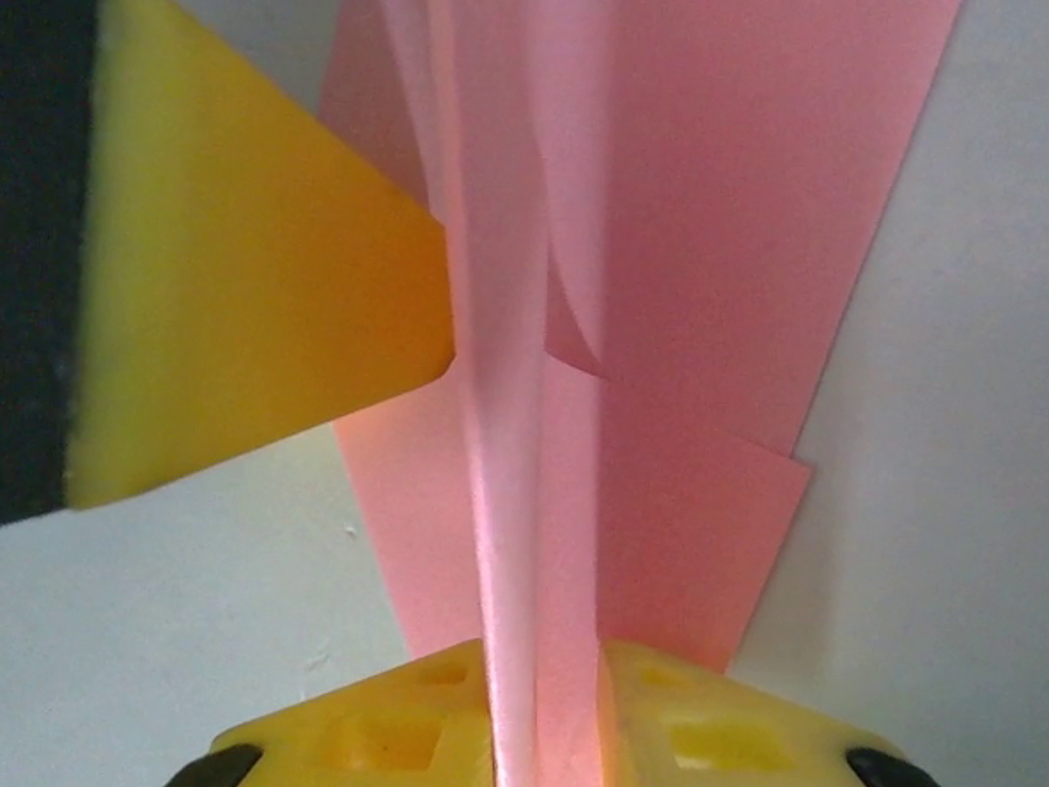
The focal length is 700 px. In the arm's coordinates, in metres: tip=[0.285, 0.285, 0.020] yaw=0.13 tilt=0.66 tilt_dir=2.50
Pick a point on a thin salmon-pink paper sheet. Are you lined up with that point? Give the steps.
Thin salmon-pink paper sheet: pixel (656, 176)
Spot straight below the gripper: (570, 661)
Offset right in the picture ~ 0.014 m
Offset up in the picture ~ 0.065 m
Picture right, in the arm's axes = (cos(yaw), sin(yaw)) = (cos(0.13), sin(0.13)) = (0.992, 0.130)
Picture up, in the arm's axes = (-sin(yaw), cos(yaw)) = (-0.130, 0.992)
Move = offset right * picture right + offset up * picture up = 0.014 * (0.992, 0.130) + 0.065 * (-0.130, 0.992) = (0.005, 0.066) m
Target = tip + move = (0.285, 0.285) + (0.005, 0.066) = (0.290, 0.351) m
Distance to move = sqrt(0.005**2 + 0.066**2) = 0.066 m
Lined up (within 0.02 m)? 0.066 >= 0.02, so no
